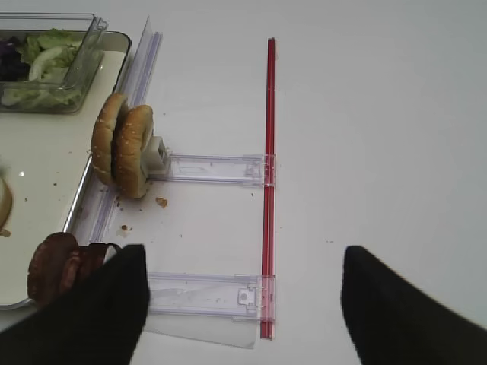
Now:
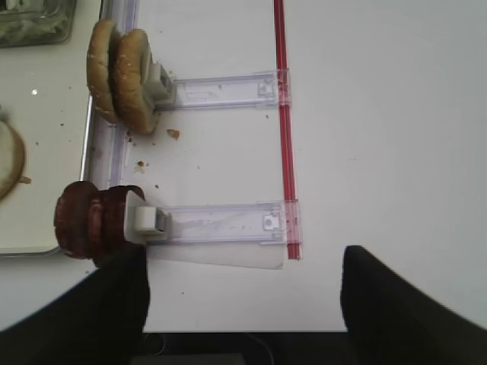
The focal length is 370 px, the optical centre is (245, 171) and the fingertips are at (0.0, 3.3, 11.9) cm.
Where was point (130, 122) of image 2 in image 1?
[122, 185]
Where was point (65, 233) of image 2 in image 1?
[38, 280]
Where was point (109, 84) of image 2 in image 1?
[112, 146]
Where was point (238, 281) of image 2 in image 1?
[205, 359]
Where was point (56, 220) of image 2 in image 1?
[32, 265]
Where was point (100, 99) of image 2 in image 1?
[99, 158]
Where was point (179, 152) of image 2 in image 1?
[164, 220]
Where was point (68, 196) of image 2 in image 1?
[49, 243]
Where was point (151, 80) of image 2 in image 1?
[150, 150]
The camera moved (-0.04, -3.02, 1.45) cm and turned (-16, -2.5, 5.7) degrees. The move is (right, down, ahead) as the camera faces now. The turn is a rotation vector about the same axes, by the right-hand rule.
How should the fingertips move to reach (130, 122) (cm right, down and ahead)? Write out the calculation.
In image 1: (122, 185)
Lens distortion: small
Corrected for the turn = (122, 185) rotated by (16, 2.5, -5.7) degrees = (134, 92)
Shift in y = 92 − 122 = -30 px
Pixels from centre = 92 − 171 = -79 px
Depth = (focal length × move down − pixels from centre × move ahead) / shift = (370 × (-3.02) − (-79) × 1.45) / (-30) = (-1117.4 − (-114.55)) / (-30) = -1002.85 / (-30) = 33.4 cm
Right of the camera = (x − centre x) × depth / focal length = (130 − 245) × 33.4 / 370 = -10.4 cm
Down from the camera = (y − centre y) × depth / focal length = (122 − 171) × 33.4 / 370 = -4.4 cm
From the fingertips = (right, down, depth) − fingertips = (-10.4, -4.4, 33.4) − (0.0, 3.3, 11.9) = (-10.4, -7.7, 21.5) cm
Would the fingertips close on that exact spot? no
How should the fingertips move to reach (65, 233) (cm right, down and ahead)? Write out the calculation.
In image 1: (38, 280)
Lens distortion: small
Corrected for the turn = (38, 280) rotated by (16, 2.5, -5.7) degrees = (74, 190)
Shift in y = 190 − 233 = -43 px
Pixels from centre = 190 − 171 = 19 px
Depth = (focal length × move down − pixels from centre × move ahead) / shift = (370 × (-3.02) − 19 × 1.45) / (-43) = (-1117.4 − 27.55) / (-43) = -1144.95 / (-43) = 26.6 cm
Right of the camera ≈ -12.8 cm
Down from the camera ≈ 4.4 cm
From the fingertips = (right, down, depth) − fingertips = (-12.8, 4.4, 26.6) − (0.0, 3.3, 11.9) = (-12.8, 1.1, 14.7) cm
Would the fingertips close on that exact spot? no
